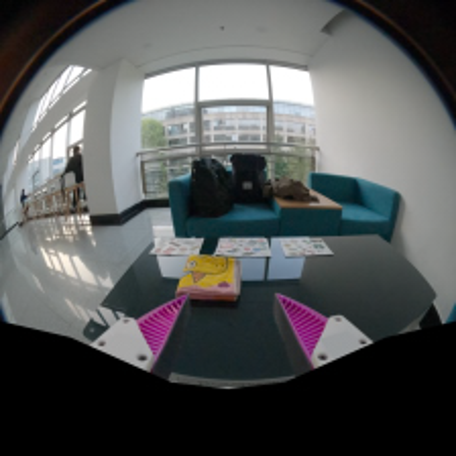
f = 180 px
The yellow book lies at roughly 494mm from the camera.
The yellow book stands 34mm high.
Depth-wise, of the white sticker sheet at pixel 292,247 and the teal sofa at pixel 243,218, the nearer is the white sticker sheet.
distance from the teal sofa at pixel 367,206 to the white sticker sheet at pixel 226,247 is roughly 1483mm
